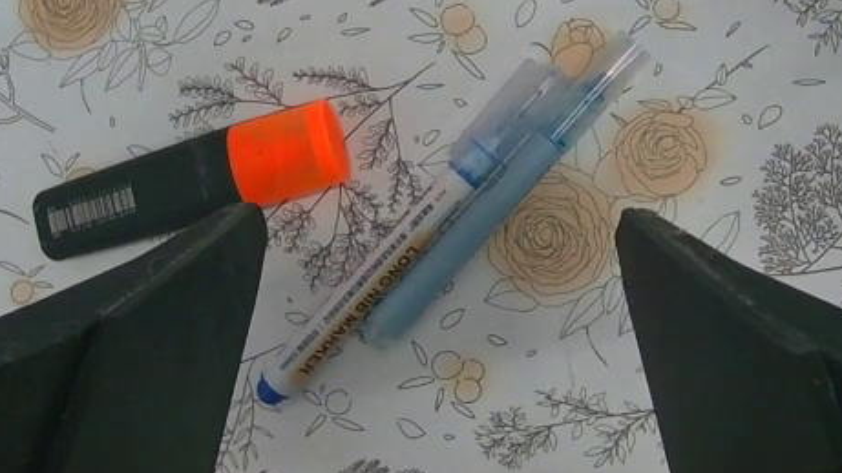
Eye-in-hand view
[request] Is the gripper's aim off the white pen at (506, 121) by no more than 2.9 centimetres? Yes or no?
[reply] No
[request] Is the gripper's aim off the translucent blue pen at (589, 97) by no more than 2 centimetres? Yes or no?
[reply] No
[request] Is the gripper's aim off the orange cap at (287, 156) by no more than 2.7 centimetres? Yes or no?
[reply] No
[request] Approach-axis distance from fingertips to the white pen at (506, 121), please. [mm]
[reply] Approximately 58 millimetres.
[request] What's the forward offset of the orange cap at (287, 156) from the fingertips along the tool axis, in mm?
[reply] 51 millimetres forward.
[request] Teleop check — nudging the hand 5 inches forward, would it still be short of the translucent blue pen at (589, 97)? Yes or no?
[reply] No
